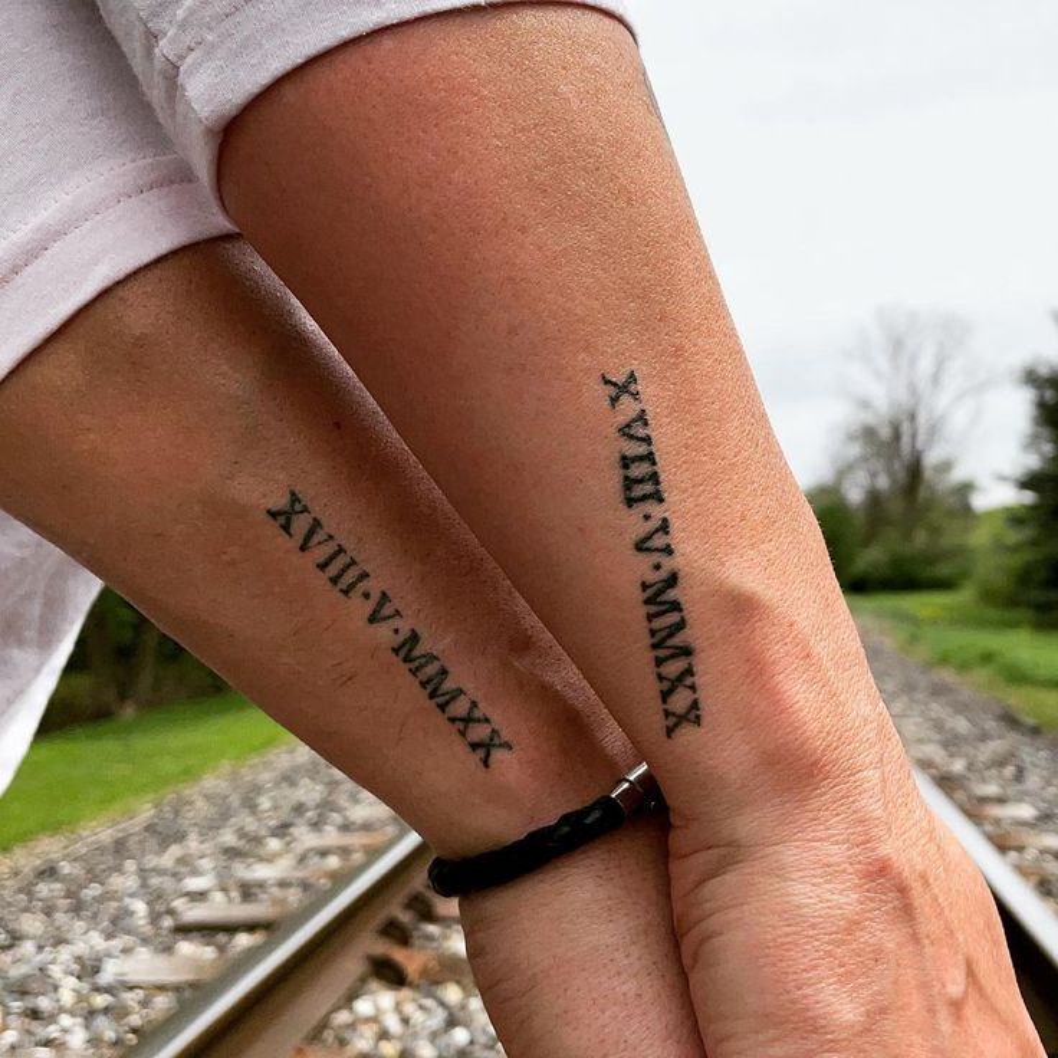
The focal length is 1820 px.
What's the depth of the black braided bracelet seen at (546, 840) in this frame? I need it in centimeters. approximately 44.4 cm
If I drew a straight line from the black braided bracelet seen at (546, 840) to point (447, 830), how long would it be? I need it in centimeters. approximately 2.6 cm
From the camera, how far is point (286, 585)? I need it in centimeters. approximately 43.5 cm
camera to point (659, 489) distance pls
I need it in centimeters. approximately 41.1 cm
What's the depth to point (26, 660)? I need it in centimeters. approximately 58.7 cm
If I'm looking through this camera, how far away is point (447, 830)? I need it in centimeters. approximately 45.2 cm
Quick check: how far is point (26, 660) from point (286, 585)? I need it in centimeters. approximately 18.6 cm
